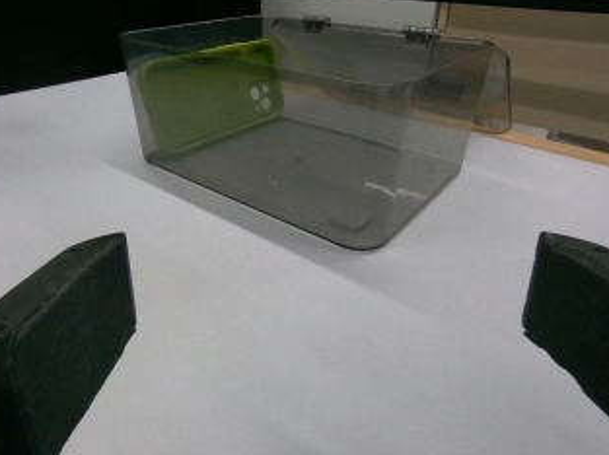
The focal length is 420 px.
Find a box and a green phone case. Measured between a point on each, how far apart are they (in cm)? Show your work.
Box: at (310, 113), depth: about 22.7 cm
Green phone case: at (211, 90), depth: about 26.7 cm
Offset across the image: about 6.6 cm
Depth offset = 26.7 - 22.7 = 4.0 cm
Distance = sqrt(offset across the image^2 + depth offset^2) = sqrt(6.6^2 + 4.0^2) = 7.7 cm
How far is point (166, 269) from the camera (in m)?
0.238
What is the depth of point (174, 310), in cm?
21.1
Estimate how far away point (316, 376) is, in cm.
18.0
